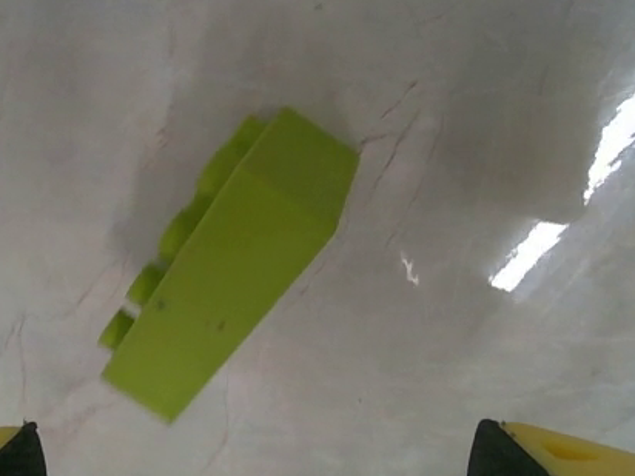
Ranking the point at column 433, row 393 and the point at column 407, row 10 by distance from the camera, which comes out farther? the point at column 433, row 393
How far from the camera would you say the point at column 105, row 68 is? Around 12.4 cm.
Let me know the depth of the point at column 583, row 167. It's 11.7 cm away.
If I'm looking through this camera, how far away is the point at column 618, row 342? The point at column 618, row 342 sits about 13.5 cm away.
